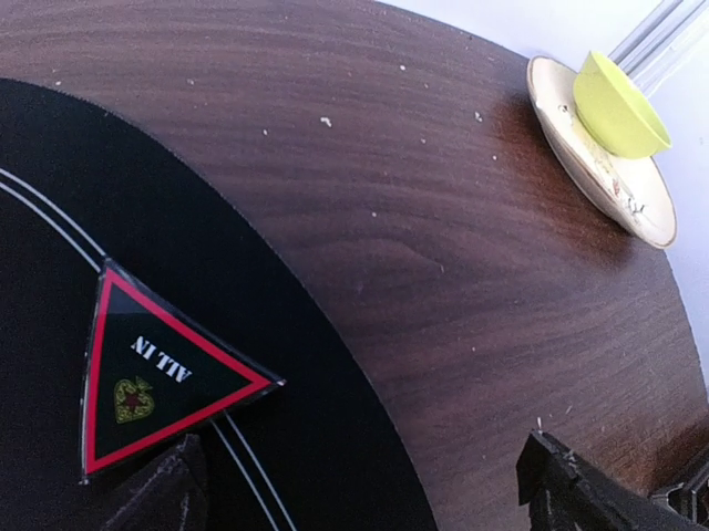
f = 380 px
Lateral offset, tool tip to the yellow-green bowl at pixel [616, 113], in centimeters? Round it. It comes to 20 centimeters to the right.
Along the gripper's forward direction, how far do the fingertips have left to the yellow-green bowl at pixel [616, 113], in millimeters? About 200 millimeters, forward only.
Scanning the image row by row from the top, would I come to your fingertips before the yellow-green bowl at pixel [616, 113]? No.
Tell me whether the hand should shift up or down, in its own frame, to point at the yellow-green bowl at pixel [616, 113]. You'd move up.
